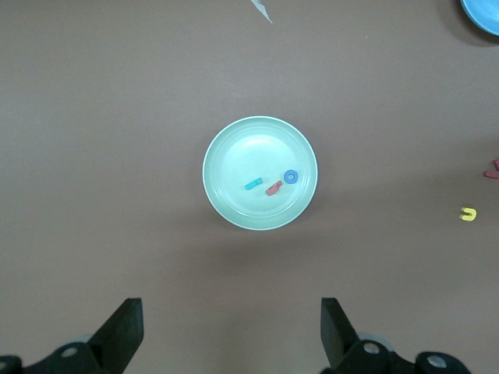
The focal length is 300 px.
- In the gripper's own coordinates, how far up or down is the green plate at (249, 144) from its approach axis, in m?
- 0.110 meters up
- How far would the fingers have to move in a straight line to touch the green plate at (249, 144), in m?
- 0.393 meters
